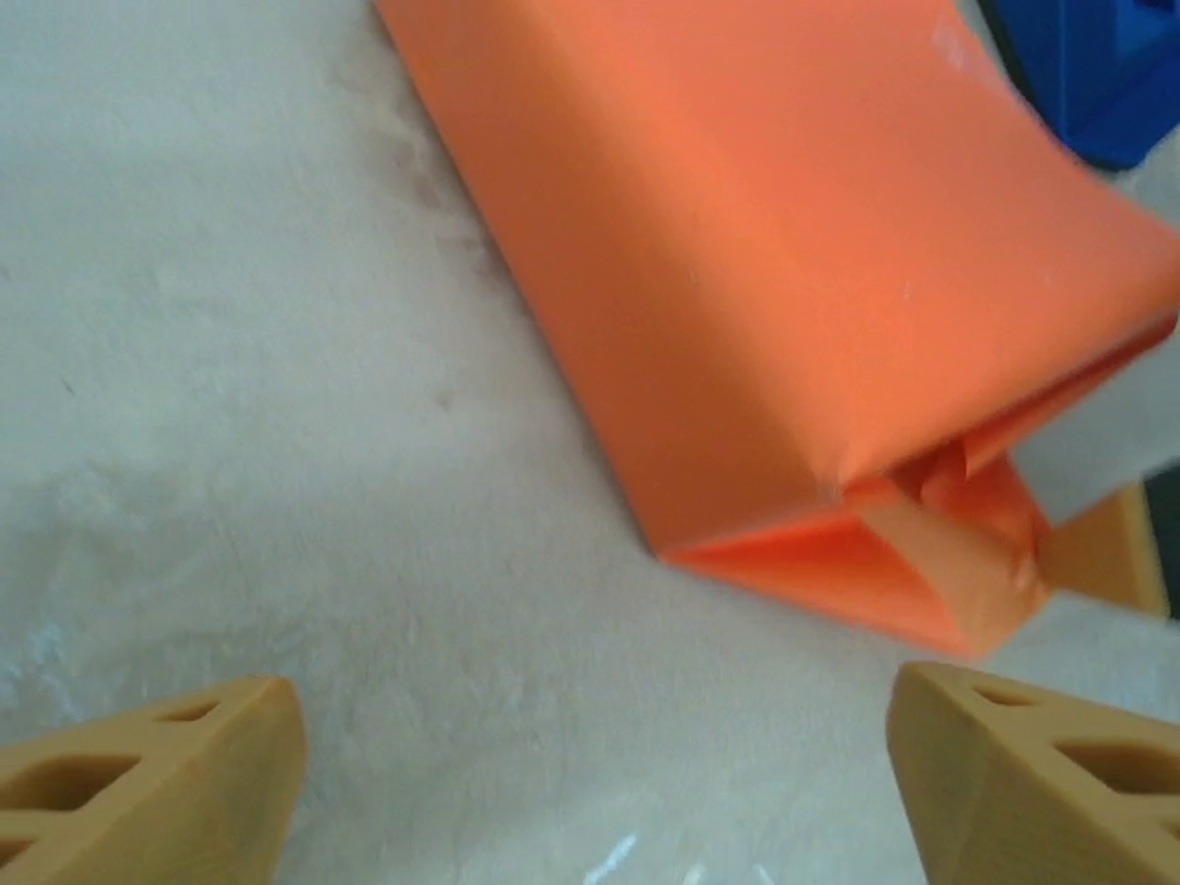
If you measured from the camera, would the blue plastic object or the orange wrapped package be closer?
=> orange wrapped package
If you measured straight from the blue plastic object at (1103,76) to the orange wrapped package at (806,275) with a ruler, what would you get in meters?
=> 0.297
